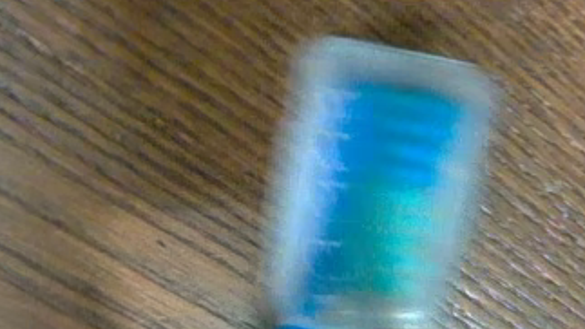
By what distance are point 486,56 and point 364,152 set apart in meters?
0.02

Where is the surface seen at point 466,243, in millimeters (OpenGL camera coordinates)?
(27, -12, -91)

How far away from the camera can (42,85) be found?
8.1 cm

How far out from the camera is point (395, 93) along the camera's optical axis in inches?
3.16

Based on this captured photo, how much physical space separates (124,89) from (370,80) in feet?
0.11

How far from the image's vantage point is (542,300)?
0.10m

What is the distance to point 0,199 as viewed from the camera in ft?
0.28

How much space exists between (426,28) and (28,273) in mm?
69

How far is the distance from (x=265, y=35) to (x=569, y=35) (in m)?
0.04

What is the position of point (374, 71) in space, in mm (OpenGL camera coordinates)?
(11, 12, -80)

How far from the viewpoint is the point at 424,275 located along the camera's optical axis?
9.1 centimetres

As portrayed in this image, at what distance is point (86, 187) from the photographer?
0.09 metres

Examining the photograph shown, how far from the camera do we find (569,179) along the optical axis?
0.306ft

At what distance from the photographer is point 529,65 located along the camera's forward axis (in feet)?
0.29

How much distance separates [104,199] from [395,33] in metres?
0.05

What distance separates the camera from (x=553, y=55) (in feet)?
0.29

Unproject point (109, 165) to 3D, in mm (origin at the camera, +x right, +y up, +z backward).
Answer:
(-27, 0, -85)
